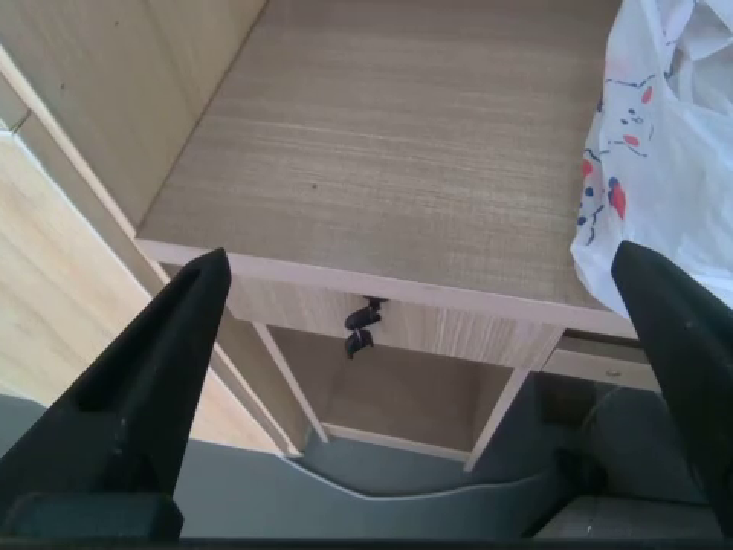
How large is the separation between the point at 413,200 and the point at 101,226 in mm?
205

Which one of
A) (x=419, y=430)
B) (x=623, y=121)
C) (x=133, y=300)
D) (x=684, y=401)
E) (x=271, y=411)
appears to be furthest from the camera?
(x=419, y=430)

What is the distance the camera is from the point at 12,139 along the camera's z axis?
259 mm

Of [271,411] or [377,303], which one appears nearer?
[377,303]

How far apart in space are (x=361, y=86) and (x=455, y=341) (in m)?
0.220

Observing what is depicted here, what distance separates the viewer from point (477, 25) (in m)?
0.440

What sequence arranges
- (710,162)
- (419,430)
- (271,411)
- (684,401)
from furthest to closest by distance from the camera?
(419,430), (271,411), (710,162), (684,401)

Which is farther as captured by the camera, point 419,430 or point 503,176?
point 419,430

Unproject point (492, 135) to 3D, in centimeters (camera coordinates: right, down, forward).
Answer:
(9.5, -10.4, 37.8)

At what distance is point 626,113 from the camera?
0.312 meters

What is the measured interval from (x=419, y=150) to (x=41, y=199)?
0.813 feet

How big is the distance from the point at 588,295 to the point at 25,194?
34.5 centimetres

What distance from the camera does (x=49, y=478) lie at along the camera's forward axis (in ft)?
0.227

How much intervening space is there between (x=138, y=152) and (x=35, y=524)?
0.317m

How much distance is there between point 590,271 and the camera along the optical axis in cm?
28.4

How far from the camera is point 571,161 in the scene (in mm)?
363

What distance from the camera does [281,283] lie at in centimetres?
38.0

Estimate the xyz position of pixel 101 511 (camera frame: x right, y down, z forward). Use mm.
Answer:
(-34, 30, 64)

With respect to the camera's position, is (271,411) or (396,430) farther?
(396,430)

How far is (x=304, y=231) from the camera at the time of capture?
1.119 feet

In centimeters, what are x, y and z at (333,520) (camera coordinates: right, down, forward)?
(-5.5, 41.7, 84.5)

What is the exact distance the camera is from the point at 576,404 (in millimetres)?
922

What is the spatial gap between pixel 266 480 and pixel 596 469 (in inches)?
22.71
